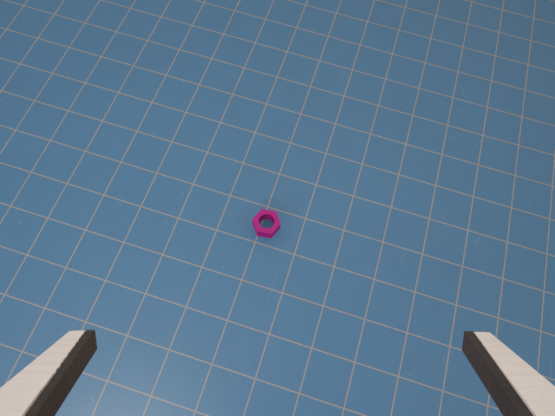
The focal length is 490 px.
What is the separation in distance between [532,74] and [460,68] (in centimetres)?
7.0

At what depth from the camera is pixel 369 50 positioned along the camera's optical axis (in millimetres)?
466

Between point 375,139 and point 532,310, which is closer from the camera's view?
point 532,310

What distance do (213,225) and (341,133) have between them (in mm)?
139

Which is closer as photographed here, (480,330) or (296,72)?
(480,330)

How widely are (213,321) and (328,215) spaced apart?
123 millimetres

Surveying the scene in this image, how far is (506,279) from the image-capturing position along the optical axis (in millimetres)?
377

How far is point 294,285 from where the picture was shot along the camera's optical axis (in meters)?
0.37

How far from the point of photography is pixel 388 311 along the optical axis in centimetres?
36.2

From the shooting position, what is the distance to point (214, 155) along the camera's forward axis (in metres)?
0.41

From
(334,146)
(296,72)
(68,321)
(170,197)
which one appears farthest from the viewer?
(296,72)

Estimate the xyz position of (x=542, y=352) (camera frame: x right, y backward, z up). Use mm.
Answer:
(194, -355, -106)

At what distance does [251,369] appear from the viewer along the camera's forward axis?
0.34 m

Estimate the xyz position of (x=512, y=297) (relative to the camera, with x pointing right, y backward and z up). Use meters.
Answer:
(0.179, -0.371, -0.069)

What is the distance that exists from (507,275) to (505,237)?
0.03 meters

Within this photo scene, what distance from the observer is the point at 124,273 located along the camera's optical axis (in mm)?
364

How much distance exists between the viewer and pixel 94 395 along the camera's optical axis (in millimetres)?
329
